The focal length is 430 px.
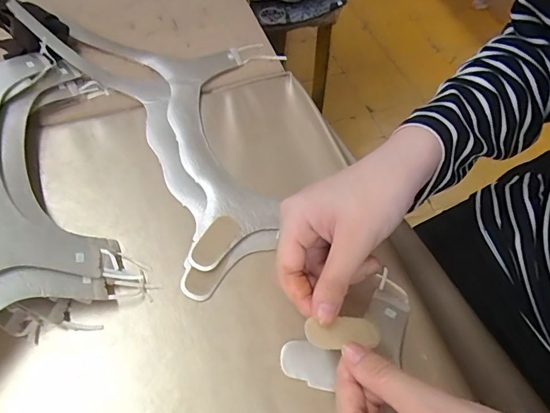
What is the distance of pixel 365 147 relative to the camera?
4.547 ft

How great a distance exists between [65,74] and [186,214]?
0.19 meters

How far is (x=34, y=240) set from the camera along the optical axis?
0.29m

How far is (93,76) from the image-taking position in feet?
1.33

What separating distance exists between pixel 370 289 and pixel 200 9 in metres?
0.35

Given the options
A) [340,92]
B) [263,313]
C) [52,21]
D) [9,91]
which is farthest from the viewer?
[340,92]

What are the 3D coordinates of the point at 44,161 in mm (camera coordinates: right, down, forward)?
(-192, -37, 351)

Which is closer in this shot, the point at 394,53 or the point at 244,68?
the point at 244,68

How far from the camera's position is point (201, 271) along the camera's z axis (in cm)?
31.2

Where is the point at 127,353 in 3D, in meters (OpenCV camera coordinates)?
(-0.098, 0.097, 0.282)

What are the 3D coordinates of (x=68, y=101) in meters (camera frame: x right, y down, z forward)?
(-0.190, -0.096, 0.387)

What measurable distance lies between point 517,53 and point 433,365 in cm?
25.2

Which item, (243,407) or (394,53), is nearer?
(243,407)

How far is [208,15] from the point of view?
471 millimetres

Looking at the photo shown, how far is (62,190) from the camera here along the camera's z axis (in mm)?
339

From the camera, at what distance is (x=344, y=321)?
0.878 feet

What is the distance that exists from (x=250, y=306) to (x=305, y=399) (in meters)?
0.07

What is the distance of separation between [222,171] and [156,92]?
108mm

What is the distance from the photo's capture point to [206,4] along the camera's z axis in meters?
0.48

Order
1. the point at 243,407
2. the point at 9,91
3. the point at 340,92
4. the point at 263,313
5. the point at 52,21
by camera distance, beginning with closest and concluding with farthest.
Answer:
the point at 243,407, the point at 263,313, the point at 9,91, the point at 52,21, the point at 340,92

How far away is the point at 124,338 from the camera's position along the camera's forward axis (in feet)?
0.94

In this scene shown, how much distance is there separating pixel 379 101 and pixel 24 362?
1.37 metres

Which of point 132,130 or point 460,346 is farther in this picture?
point 132,130
